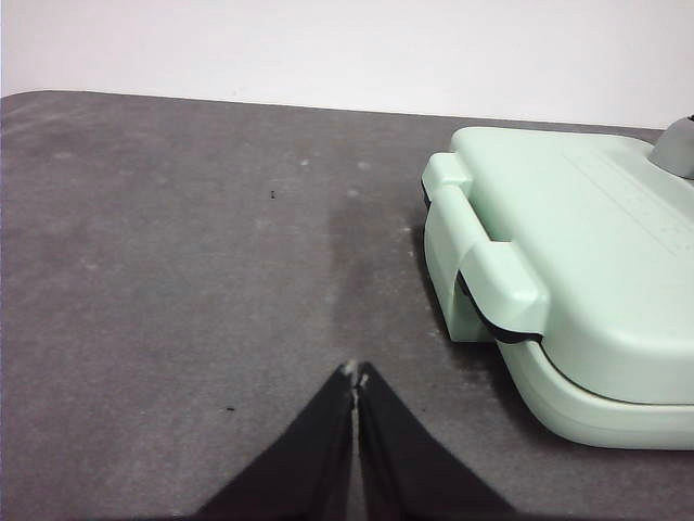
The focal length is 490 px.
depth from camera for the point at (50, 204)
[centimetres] about 39.8 centimetres
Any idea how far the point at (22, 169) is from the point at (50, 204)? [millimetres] about 80 millimetres
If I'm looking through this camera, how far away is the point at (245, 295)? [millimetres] about 323 millimetres
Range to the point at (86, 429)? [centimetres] about 23.1 centimetres
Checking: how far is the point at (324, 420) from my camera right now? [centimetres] about 9.1 centimetres
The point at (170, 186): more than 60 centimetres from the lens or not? no
